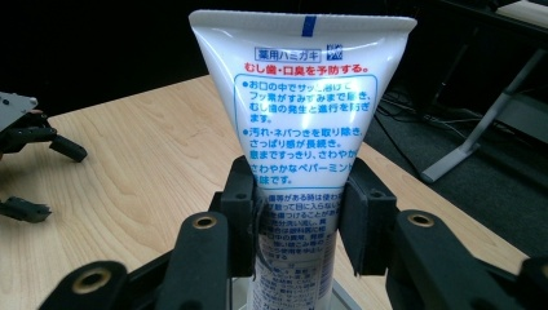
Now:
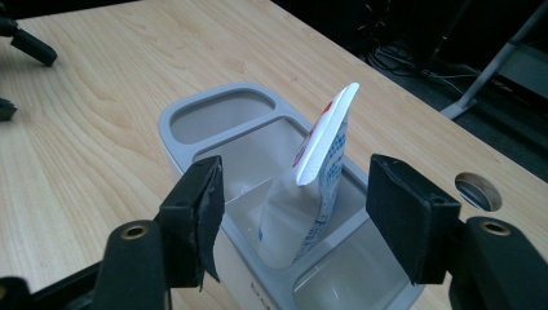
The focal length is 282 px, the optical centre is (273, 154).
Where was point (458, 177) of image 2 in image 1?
hidden
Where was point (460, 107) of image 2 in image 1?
[464, 152]
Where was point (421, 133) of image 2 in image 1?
hidden
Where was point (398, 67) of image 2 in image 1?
[399, 113]
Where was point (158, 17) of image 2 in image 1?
[174, 104]
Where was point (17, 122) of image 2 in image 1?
[50, 222]
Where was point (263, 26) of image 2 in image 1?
hidden
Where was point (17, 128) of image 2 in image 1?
[50, 229]
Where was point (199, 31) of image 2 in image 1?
[211, 117]
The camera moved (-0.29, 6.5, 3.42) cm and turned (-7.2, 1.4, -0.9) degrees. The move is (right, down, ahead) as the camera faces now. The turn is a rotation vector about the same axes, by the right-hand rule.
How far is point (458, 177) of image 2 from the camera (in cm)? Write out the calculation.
Match in image 1: hidden, so can't triangulate
Depth ≈ 32.5 cm
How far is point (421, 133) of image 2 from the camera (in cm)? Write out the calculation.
Match in image 1: hidden, so can't triangulate
Depth ≈ 35.7 cm
